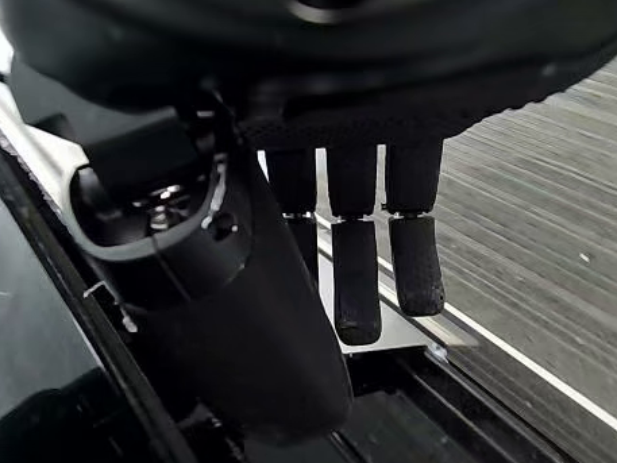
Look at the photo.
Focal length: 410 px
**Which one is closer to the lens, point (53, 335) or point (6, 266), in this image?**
point (53, 335)

